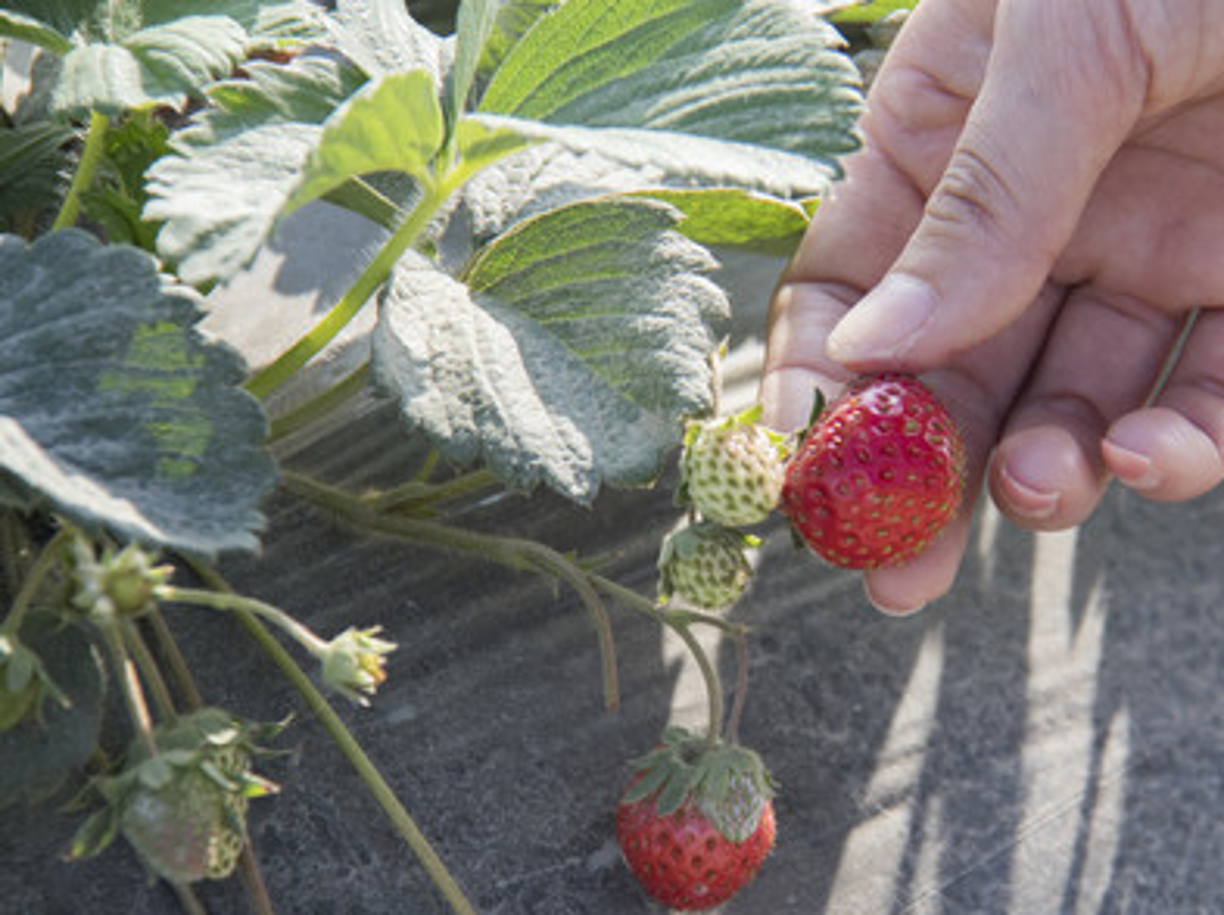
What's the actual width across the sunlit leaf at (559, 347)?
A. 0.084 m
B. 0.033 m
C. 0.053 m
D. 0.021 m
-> C
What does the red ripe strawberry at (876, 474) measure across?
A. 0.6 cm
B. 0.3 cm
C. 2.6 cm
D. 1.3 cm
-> C
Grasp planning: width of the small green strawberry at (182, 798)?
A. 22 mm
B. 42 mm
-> A
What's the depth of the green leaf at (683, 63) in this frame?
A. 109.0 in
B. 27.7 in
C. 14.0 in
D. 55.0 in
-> C
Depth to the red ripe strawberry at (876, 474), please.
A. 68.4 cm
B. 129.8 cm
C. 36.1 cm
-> C
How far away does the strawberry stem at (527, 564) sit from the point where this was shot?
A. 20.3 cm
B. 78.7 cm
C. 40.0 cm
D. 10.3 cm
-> C
